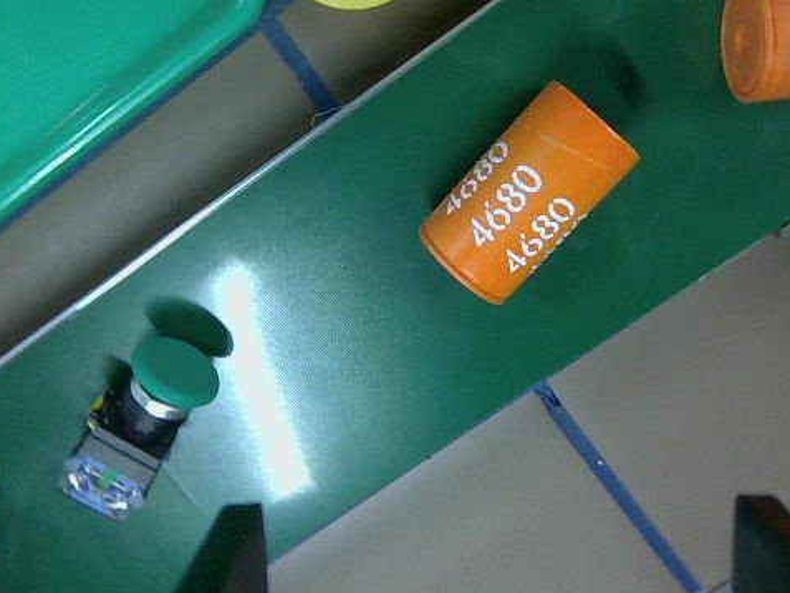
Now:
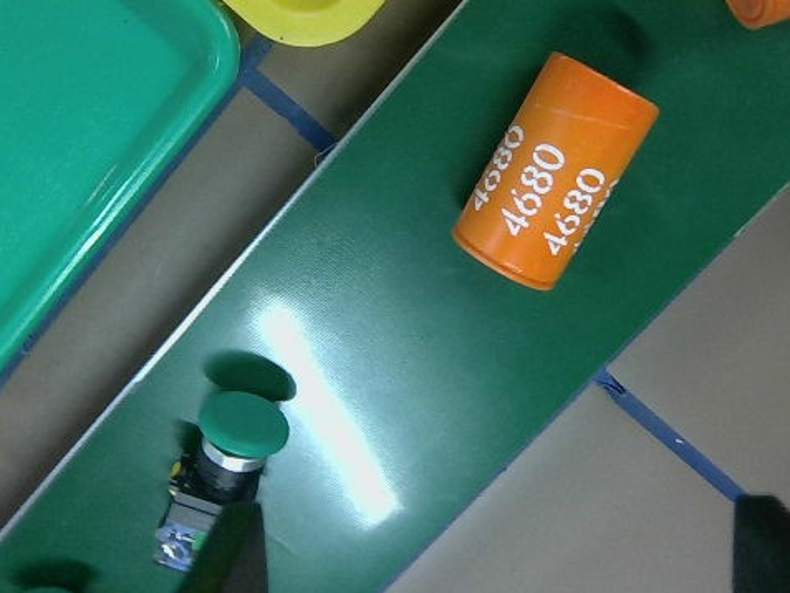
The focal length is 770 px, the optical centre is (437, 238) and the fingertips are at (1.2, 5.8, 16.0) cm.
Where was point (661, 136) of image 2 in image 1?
[636, 182]
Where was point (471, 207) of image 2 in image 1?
[442, 210]
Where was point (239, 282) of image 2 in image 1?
[201, 232]
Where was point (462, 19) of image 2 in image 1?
[475, 27]
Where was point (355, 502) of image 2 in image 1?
[267, 469]
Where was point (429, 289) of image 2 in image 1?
[384, 279]
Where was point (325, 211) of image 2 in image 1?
[300, 182]
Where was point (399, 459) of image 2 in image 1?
[320, 437]
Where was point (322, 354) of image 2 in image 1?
[266, 320]
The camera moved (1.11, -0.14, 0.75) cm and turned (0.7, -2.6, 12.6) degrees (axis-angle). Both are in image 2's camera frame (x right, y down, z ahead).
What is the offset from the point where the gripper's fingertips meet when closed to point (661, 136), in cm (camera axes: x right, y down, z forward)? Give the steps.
Same point in image 1: (636, 182)
Lens distortion: small
Without the rotation = (636, 182) rotated by (-0.7, 2.6, -12.6) degrees = (657, 144)
Shift in y = 144 - 136 = 8 px, too small to triangulate
Estimated depth: about 31.6 cm
Right of the camera = (x - centre x) * depth / focal length = (661 - 437) * 31.6 / 770 = 9.2 cm
Down from the camera = (y - centre y) * depth / focal length = (136 - 238) * 31.6 / 770 = -4.2 cm
From the fingertips = (right, down, depth) - fingertips = (9.2, -4.2, 31.6) - (1.2, 5.8, 16.0) = (8.0, -10.0, 15.6) cm
Would the fingertips close on that exact spot? no
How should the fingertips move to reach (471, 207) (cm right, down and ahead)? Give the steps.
Same point in image 1: (442, 210)
Lens distortion: small
Without the rotation = (442, 210) rotated by (-0.7, 2.6, -12.6) degrees = (471, 215)
Shift in y = 215 - 207 = 8 px, too small to triangulate
Estimated depth: about 30.1 cm
Right of the camera = (x - centre x) * depth / focal length = (471 - 437) * 30.1 / 770 = 1.3 cm
Down from the camera = (y - centre y) * depth / focal length = (207 - 238) * 30.1 / 770 = -1.2 cm
From the fingertips = (right, down, depth) - fingertips = (1.3, -1.2, 30.1) - (1.2, 5.8, 16.0) = (0.1, -7.0, 14.1) cm
Would the fingertips close on that exact spot? no
